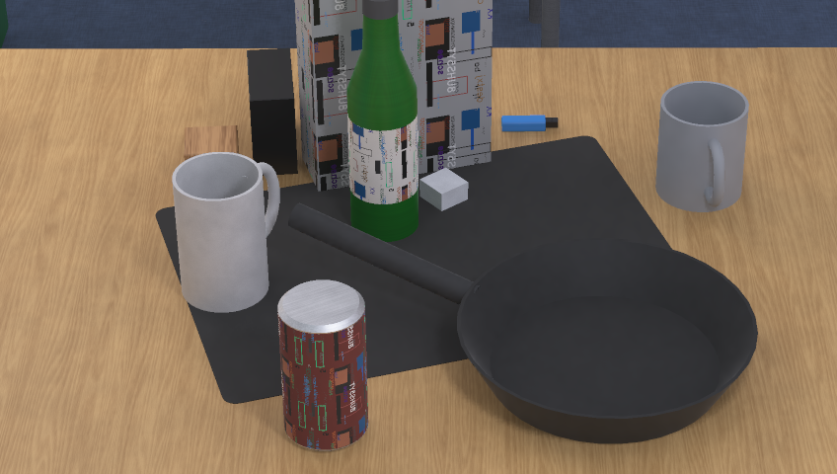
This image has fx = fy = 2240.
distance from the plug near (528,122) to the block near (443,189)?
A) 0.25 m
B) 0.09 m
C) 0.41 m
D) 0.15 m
D) 0.15 m

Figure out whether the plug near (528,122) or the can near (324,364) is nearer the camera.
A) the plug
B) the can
B) the can

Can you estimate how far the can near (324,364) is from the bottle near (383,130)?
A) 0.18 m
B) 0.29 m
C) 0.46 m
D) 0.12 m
B) 0.29 m

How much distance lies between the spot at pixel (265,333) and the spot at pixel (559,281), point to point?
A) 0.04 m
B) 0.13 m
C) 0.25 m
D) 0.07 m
C) 0.25 m

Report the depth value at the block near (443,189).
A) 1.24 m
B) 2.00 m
B) 2.00 m

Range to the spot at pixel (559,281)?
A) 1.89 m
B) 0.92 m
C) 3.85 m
A) 1.89 m

